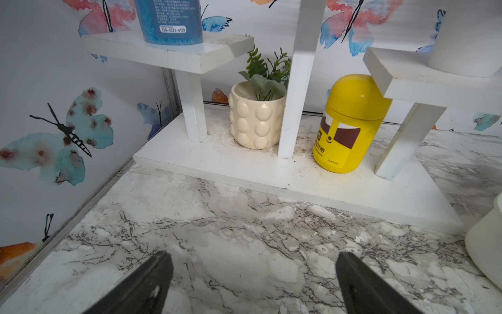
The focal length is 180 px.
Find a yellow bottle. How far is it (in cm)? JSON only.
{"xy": [358, 106], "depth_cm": 20.7}
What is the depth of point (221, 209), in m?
0.233
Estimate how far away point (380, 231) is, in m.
0.221
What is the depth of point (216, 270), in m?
0.181
